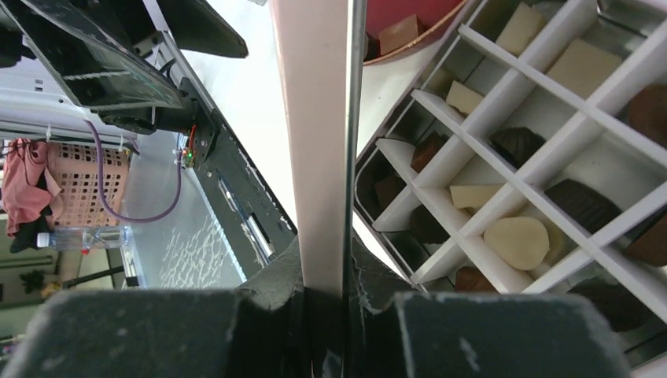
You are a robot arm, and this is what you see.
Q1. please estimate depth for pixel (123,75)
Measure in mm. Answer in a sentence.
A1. It's 222 millimetres away.

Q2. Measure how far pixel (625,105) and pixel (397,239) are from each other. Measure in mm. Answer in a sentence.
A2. I'd say 148 millimetres.

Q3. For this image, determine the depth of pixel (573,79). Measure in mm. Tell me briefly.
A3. 183 millimetres from the camera.

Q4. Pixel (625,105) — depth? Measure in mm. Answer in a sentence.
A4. That's 166 millimetres.

